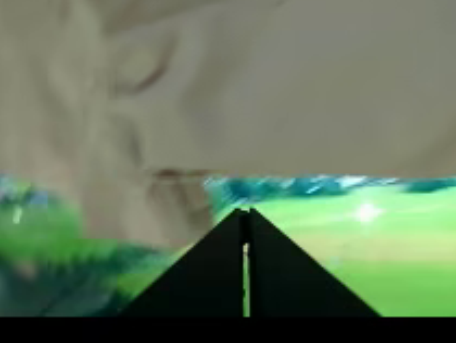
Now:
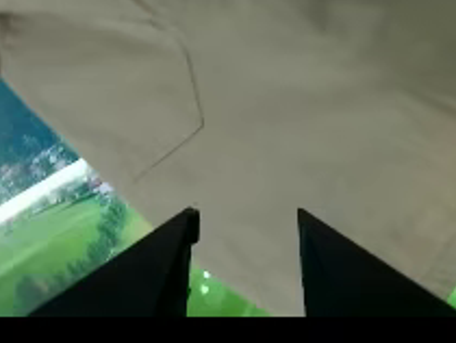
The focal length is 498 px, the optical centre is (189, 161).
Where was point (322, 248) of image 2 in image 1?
on the gripper
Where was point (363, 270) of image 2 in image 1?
on the gripper
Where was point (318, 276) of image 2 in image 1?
on the gripper
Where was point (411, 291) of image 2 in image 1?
on the gripper
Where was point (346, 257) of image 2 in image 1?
on the gripper
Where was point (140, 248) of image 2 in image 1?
on the gripper
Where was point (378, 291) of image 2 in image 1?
on the gripper
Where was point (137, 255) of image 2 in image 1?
on the gripper
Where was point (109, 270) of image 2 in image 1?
on the gripper
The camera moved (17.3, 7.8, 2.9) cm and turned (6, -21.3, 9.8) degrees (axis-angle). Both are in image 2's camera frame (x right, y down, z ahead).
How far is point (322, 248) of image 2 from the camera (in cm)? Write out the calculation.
In image 1: it moves with the camera, so can't triangulate
Estimated depth ≈ 13.3 cm
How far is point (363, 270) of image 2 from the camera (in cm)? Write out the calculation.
In image 1: it moves with the camera, so can't triangulate
Estimated depth ≈ 11.8 cm
